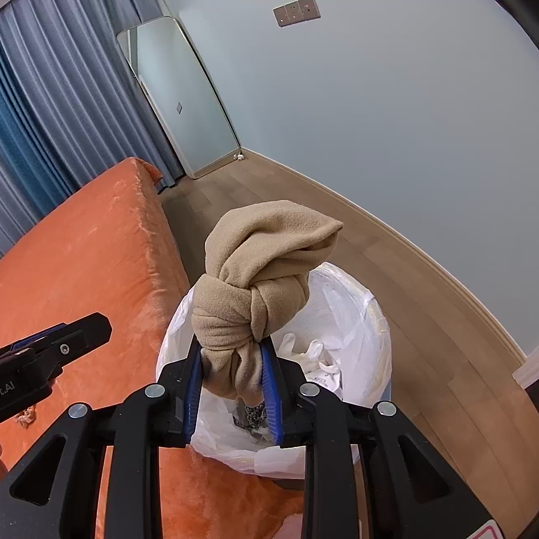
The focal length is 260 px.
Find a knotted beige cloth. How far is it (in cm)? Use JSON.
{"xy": [263, 249], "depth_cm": 9.6}
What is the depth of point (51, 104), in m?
1.183
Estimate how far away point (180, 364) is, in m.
0.095
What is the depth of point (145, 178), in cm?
110.8
